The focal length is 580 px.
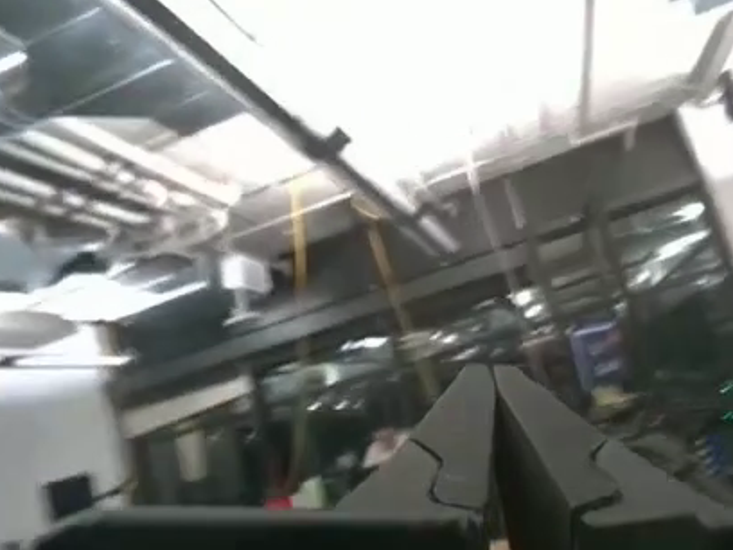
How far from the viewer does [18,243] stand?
3.575 meters

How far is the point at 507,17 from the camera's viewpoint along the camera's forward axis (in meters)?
2.800

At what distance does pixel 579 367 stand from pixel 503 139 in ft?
5.429

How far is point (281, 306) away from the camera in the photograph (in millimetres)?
4863

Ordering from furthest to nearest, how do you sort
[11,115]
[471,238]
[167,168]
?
1. [471,238]
2. [167,168]
3. [11,115]

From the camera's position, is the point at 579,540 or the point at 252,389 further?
the point at 252,389

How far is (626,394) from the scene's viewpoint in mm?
2974

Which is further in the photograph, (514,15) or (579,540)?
(514,15)

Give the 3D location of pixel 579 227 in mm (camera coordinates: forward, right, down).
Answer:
(4194, 1588, -356)

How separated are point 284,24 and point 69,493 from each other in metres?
3.073

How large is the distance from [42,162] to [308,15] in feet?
4.923

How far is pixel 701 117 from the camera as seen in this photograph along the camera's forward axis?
391.8 centimetres

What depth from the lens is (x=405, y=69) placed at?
9.845ft

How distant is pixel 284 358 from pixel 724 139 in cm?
364.9

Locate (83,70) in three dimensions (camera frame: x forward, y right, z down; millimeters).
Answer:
(1921, -861, -626)

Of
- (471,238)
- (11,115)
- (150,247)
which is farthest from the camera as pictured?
(471,238)

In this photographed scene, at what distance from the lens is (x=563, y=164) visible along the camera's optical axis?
4325mm

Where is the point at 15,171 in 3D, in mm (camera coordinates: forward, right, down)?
(3054, -1687, -497)

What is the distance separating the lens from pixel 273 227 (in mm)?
4441

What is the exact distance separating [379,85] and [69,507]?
3122 millimetres

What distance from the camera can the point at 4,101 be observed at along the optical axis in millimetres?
2008

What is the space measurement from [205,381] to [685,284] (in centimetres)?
377.4

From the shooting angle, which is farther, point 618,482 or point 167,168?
point 167,168
